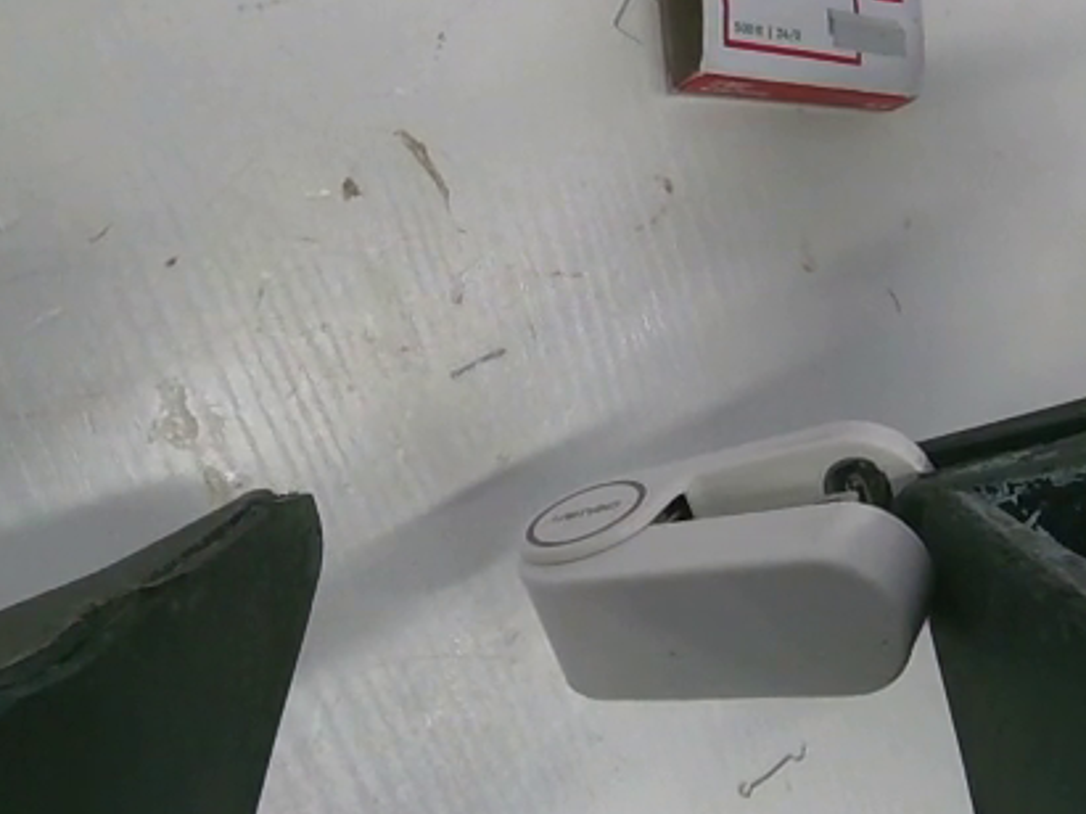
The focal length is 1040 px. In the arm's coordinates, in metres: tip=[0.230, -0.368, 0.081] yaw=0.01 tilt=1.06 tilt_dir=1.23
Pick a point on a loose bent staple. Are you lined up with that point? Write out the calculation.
Loose bent staple: at (770, 770)
Spot straight below the gripper: (441, 502)
Gap right in the picture: about 0.083 m
Gap up in the picture: about -0.063 m
Picture right, in the arm's axes = (cos(yaw), sin(yaw)) = (cos(0.01), sin(0.01)) = (1.000, 0.010)
Picture up, in the arm's axes = (-sin(yaw), cos(yaw)) = (-0.010, 1.000)
Move = gap right * picture right + gap up * picture up = 0.083 * (1.000, 0.010) + (-0.063) * (-0.010, 1.000) = (0.084, -0.062) m
Target = tip + move = (0.230, -0.368) + (0.084, -0.062) = (0.314, -0.430) m
Distance to move = sqrt(0.084^2 + (-0.062)^2) = 0.104 m
Lined up (within 0.02 m)? 0.104 >= 0.02, so no
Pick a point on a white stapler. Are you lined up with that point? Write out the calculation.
White stapler: at (727, 590)
Spot straight below the gripper: (441, 502)
Gap right in the picture: about 0.012 m
Gap up in the picture: about -0.010 m
Picture right, in the arm's axes = (cos(yaw), sin(yaw)) = (cos(0.01), sin(0.01)) = (1.000, 0.010)
Picture up, in the arm's axes = (-sin(yaw), cos(yaw)) = (-0.010, 1.000)
Move = gap right * picture right + gap up * picture up = 0.012 * (1.000, 0.010) + (-0.010) * (-0.010, 1.000) = (0.012, -0.010) m
Target = tip + move = (0.230, -0.368) + (0.012, -0.010) = (0.242, -0.378) m
Distance to move = sqrt(0.012^2 + (-0.010)^2) = 0.016 m
Lined up (within 0.02 m)? 0.016 < 0.02, so yes
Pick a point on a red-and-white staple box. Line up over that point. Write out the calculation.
Red-and-white staple box: at (794, 9)
Spot straight below the gripper: (441, 502)
Gap right in the picture: about 0.074 m
Gap up in the picture: about 0.111 m
Picture right, in the arm's axes = (cos(yaw), sin(yaw)) = (cos(0.01), sin(0.01)) = (1.000, 0.010)
Picture up, in the arm's axes = (-sin(yaw), cos(yaw)) = (-0.010, 1.000)
Move = gap right * picture right + gap up * picture up = 0.074 * (1.000, 0.010) + 0.111 * (-0.010, 1.000) = (0.073, 0.112) m
Target = tip + move = (0.230, -0.368) + (0.073, 0.112) = (0.303, -0.256) m
Distance to move = sqrt(0.073^2 + 0.112^2) = 0.134 m
Already lined up (within 0.02 m)? 0.134 >= 0.02, so no
